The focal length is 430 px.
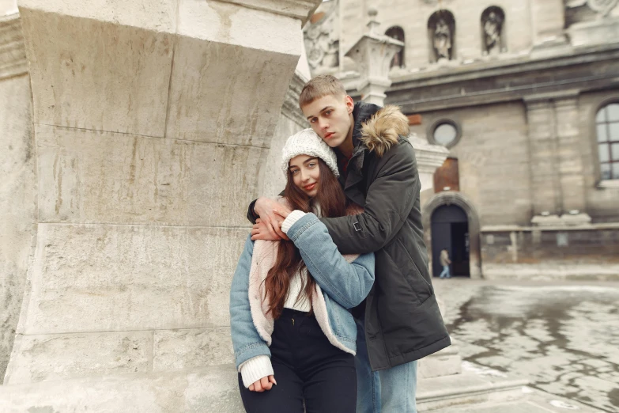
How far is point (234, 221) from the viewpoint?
2.04 m

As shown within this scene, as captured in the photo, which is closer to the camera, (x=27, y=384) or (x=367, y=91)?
(x=27, y=384)

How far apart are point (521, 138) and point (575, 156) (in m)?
1.79

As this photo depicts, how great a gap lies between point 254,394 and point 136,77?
1245 mm

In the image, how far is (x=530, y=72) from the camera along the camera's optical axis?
14.8m

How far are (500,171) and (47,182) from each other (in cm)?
1569

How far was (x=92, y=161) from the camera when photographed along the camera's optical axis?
181 cm

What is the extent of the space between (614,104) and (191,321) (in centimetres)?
1663

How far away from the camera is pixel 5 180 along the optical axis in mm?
1895

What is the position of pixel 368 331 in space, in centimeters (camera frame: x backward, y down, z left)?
(-141, 41, -19)

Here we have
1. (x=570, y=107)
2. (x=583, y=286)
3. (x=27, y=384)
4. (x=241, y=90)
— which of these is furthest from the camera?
(x=570, y=107)

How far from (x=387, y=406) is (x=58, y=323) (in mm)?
1337

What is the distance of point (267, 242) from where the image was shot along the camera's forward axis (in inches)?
56.3

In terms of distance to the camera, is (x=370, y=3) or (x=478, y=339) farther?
(x=370, y=3)

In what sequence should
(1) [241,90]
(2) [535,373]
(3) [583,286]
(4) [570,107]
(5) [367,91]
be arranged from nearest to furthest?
(1) [241,90] < (2) [535,373] < (5) [367,91] < (3) [583,286] < (4) [570,107]

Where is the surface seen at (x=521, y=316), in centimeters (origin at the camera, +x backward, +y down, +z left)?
(-721, 186, -358)

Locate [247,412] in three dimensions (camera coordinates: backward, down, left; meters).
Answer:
(-1.30, 0.63, 0.19)

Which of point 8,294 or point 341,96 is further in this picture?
point 8,294

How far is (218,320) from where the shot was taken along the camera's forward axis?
1997mm

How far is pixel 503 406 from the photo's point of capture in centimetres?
294

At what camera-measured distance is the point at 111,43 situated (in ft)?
5.11

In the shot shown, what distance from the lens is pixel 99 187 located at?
1.83 metres

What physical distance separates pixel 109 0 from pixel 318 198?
3.30ft
